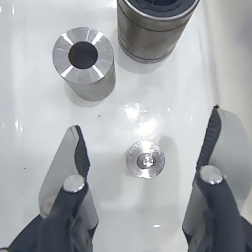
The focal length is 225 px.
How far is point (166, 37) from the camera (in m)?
0.15
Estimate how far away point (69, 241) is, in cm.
6.7
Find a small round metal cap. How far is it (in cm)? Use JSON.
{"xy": [145, 160], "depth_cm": 18.4}
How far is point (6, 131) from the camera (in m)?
0.18
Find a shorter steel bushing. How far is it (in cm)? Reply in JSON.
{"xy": [85, 63], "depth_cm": 14.7}
